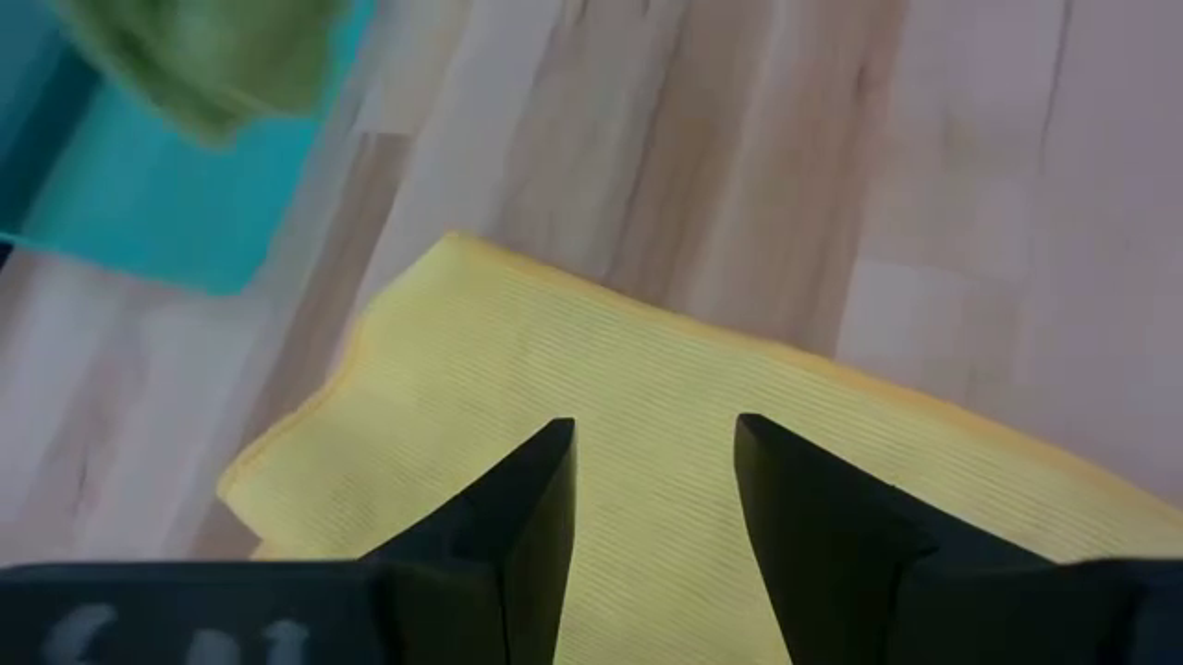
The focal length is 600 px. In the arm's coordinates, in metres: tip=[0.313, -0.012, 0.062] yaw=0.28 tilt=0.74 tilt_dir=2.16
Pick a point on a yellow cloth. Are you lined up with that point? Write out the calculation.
Yellow cloth: pixel (500, 348)
Going straight down, the gripper lands at: (699, 484)
Error right in the picture ≈ -0.065 m
Error up in the picture ≈ 0.048 m
Picture right, in the arm's axes = (cos(yaw), sin(yaw)) = (cos(0.28), sin(0.28)) = (0.961, 0.276)
Picture up, in the arm's axes = (-sin(yaw), cos(yaw)) = (-0.276, 0.961)
Move = error right * picture right + error up * picture up = -0.065 * (0.961, 0.276) + 0.048 * (-0.276, 0.961) = (-0.076, 0.028) m
Goal = tip + move = (0.313, -0.012) + (-0.076, 0.028) = (0.237, 0.016) m
Length of the move = sqrt((-0.076)^2 + 0.028^2) = 0.081 m
Lined up (within 0.02 m)? 0.081 >= 0.02, so no
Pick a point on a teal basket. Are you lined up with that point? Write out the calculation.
Teal basket: pixel (158, 205)
Going straight down, the gripper lands at: (699, 484)
Error right in the picture ≈ -0.245 m
Error up in the picture ≈ 0.136 m
Picture right, in the arm's axes = (cos(yaw), sin(yaw)) = (cos(0.28), sin(0.28)) = (0.961, 0.276)
Picture up, in the arm's axes = (-sin(yaw), cos(yaw)) = (-0.276, 0.961)
Move = error right * picture right + error up * picture up = -0.245 * (0.961, 0.276) + 0.136 * (-0.276, 0.961) = (-0.273, 0.063) m
Goal = tip + move = (0.313, -0.012) + (-0.273, 0.063) = (0.040, 0.051) m
Length of the move = sqrt((-0.273)^2 + 0.063^2) = 0.280 m
Lined up (within 0.02 m)? 0.280 >= 0.02, so no
